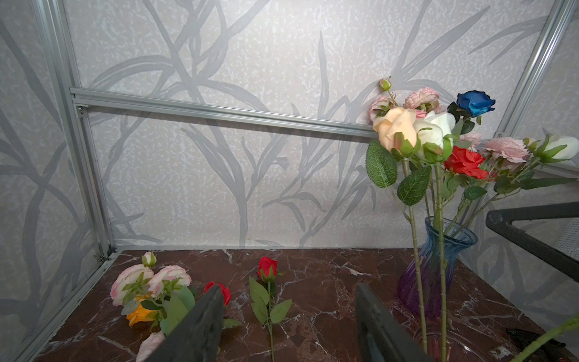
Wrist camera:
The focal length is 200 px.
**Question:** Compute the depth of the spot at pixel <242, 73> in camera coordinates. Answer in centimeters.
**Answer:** 51.2

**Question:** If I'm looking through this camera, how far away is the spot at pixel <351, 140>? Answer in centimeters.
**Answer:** 61.8

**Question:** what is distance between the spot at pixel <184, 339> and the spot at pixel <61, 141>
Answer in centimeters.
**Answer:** 64.0

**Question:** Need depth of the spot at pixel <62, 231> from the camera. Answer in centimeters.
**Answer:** 48.0

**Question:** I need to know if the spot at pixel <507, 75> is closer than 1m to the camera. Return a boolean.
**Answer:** True

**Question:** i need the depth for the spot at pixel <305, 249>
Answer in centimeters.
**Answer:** 67.7

